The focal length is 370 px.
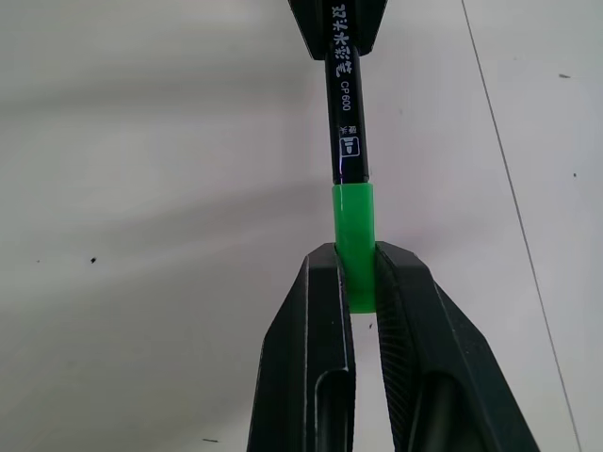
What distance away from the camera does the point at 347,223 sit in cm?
9.6

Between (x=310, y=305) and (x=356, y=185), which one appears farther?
(x=356, y=185)

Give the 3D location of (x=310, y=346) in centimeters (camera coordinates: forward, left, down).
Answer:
(6.2, -0.2, 2.0)

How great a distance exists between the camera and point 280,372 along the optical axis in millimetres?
60

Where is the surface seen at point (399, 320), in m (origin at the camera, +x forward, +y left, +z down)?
(0.068, -0.019, 0.017)

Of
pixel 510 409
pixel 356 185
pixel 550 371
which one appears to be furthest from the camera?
pixel 550 371

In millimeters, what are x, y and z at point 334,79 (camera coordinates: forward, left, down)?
(104, -10, -41)

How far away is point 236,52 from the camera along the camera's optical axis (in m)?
0.156

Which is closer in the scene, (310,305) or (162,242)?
(310,305)

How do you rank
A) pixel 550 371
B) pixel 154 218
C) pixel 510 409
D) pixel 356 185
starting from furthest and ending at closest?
pixel 550 371
pixel 154 218
pixel 356 185
pixel 510 409

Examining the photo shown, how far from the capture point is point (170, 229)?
142mm

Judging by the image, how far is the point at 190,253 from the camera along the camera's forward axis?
143 millimetres

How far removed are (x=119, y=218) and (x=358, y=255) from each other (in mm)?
91

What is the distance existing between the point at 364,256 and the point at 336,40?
2.44 inches

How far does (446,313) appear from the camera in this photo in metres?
0.067

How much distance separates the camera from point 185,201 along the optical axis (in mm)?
145

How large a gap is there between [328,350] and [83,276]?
10.5 centimetres

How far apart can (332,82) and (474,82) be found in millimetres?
159

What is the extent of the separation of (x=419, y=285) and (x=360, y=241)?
0.084 feet

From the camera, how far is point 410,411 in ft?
0.206

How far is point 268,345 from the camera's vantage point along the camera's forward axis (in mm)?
65

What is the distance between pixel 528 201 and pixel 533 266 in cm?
4.1
